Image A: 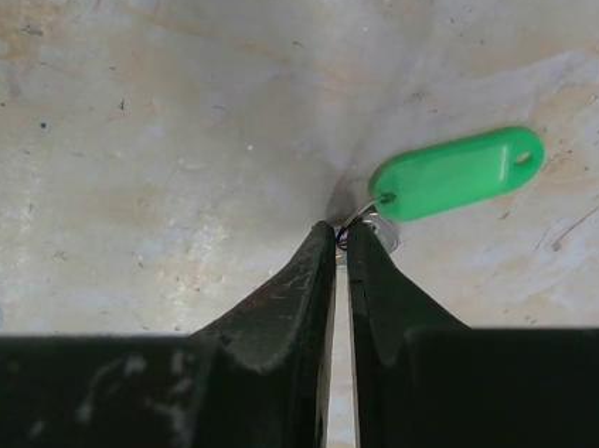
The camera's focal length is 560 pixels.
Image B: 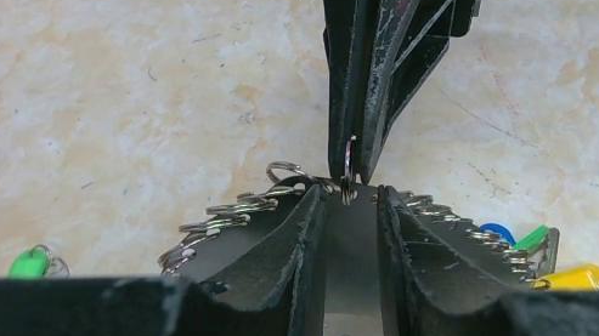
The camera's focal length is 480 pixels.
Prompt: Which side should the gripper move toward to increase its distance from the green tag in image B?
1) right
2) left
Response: 1

